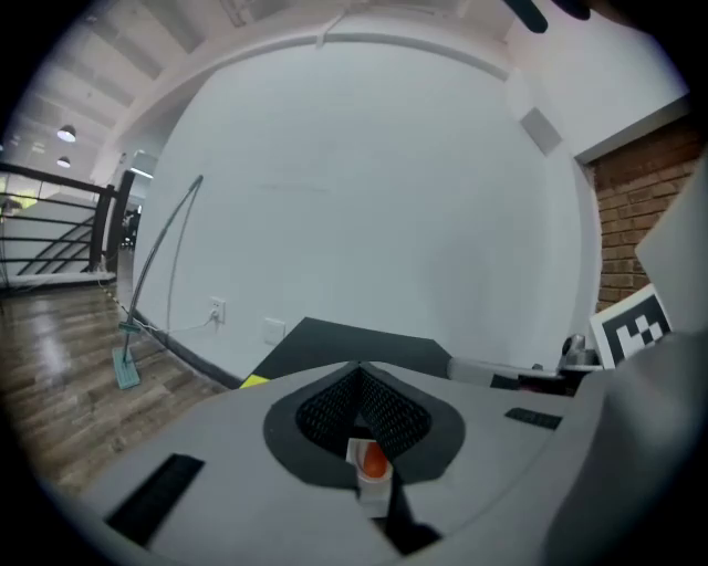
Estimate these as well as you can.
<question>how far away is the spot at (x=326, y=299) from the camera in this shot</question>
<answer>53 centimetres.</answer>
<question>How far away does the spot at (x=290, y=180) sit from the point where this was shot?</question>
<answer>52 centimetres.</answer>
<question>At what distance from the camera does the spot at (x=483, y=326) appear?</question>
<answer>50 centimetres.</answer>
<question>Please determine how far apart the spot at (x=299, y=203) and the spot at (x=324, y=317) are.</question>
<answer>39 centimetres.</answer>
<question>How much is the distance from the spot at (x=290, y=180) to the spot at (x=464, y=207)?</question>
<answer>61 centimetres.</answer>
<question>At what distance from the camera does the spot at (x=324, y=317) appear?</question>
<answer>53 centimetres.</answer>
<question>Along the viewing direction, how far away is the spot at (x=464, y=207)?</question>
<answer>49 centimetres.</answer>
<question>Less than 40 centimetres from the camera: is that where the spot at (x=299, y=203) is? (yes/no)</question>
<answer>No.</answer>
